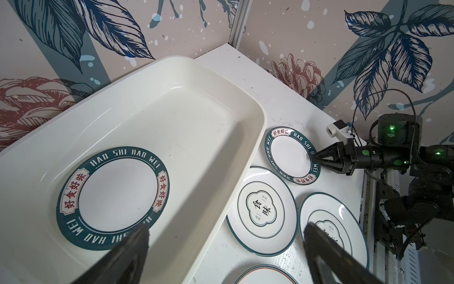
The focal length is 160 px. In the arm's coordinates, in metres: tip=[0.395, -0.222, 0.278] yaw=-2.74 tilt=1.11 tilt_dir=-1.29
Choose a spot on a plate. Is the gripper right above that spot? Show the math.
Plate: at (262, 214)
Where the gripper would land: (196, 250)
Error right in the image ≈ 0.151 m
Error up in the image ≈ 0.069 m
Image right, in the arm's axes = (cos(yaw), sin(yaw)) = (cos(-2.74), sin(-2.74)) = (-0.920, -0.391)
Image up, in the arm's axes = (-sin(yaw), cos(yaw)) = (0.391, -0.920)
Move = error right · image right + error up · image up = 0.151 · (-0.920, -0.391) + 0.069 · (0.391, -0.920) = (-0.112, -0.123) m
New position = tip + move = (0.395, -0.222) + (-0.112, -0.123) = (0.283, -0.345) m
Distance to move = √((-0.112)² + (-0.123)²) = 0.166 m
Lined up (within 0.02 m)? 0.166 ≥ 0.02, so no
